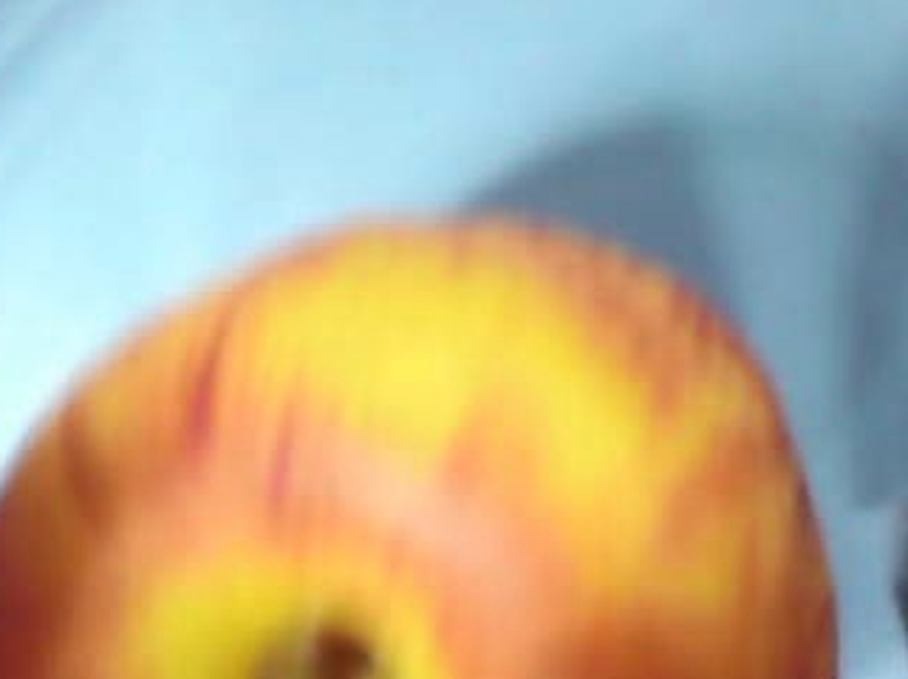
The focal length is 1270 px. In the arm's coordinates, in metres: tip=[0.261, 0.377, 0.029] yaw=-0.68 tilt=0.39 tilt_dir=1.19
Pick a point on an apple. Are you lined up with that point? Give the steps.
Apple: pixel (400, 660)
Spot straight below the gripper: (479, 533)
Gap right in the image ≈ 0.001 m
Gap up in the image ≈ 0.002 m
Image right, in the arm's axes = (cos(yaw), sin(yaw)) = (cos(-0.68), sin(-0.68)) = (0.778, -0.629)
Image up, in the arm's axes = (-sin(yaw), cos(yaw)) = (0.629, 0.778)
Move = gap right · image right + gap up · image up = 0.001 · (0.778, -0.629) + 0.002 · (0.629, 0.778) = (0.002, 0.001) m
Goal = tip + move = (0.261, 0.377) + (0.002, 0.001) = (0.263, 0.378) m
Length of the move = √(0.002² + 0.001²) = 0.002 m
Lined up (within 0.02 m)? 0.002 < 0.02, so yes
